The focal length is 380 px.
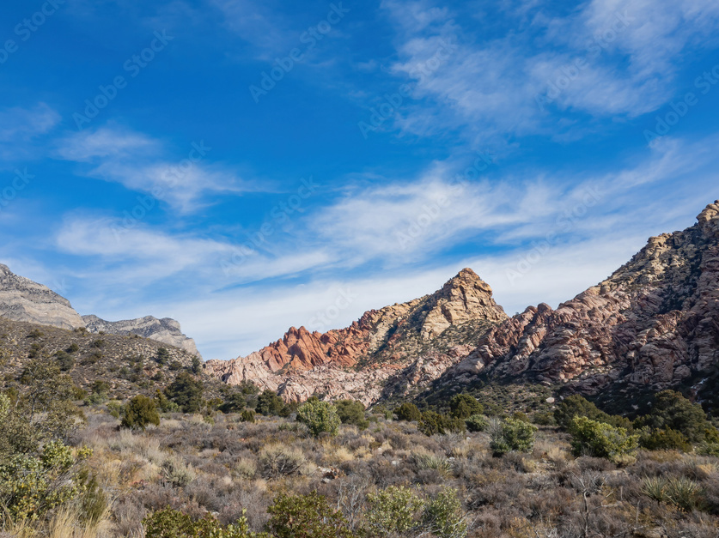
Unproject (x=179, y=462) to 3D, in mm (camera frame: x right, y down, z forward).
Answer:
(-5249, 5614, 11047)

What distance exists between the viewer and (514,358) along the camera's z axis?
212 feet

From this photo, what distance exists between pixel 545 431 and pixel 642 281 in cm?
5436

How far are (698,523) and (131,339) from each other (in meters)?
60.0

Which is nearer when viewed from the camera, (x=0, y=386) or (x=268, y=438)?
(x=0, y=386)

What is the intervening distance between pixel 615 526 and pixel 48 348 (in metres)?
52.4

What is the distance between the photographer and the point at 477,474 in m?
11.6

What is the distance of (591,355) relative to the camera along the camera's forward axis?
191ft

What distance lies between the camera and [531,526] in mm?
7270

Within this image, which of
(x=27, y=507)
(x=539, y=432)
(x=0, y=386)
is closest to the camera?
(x=27, y=507)

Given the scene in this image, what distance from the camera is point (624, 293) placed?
66157mm

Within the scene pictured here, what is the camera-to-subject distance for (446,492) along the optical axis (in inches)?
303

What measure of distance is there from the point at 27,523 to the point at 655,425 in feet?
102

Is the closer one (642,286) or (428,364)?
(642,286)

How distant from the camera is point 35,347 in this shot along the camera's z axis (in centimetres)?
3982

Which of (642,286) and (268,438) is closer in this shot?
(268,438)

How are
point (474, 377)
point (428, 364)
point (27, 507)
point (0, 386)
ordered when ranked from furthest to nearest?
point (428, 364)
point (474, 377)
point (0, 386)
point (27, 507)

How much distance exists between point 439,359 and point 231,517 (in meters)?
77.3

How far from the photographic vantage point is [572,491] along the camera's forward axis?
964 centimetres

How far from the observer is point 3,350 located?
8.93 meters

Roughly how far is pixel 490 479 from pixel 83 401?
31.9 metres

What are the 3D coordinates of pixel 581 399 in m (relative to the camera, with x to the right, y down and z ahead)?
(19.05, 11.21, 33.54)

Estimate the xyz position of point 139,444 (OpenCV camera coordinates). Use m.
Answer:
(-7.93, 6.34, 13.64)
